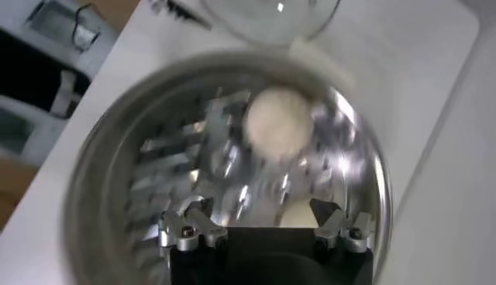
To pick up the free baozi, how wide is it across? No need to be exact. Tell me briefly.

roughly 0.08 m

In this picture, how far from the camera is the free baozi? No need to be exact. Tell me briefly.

Looks like 0.27 m.

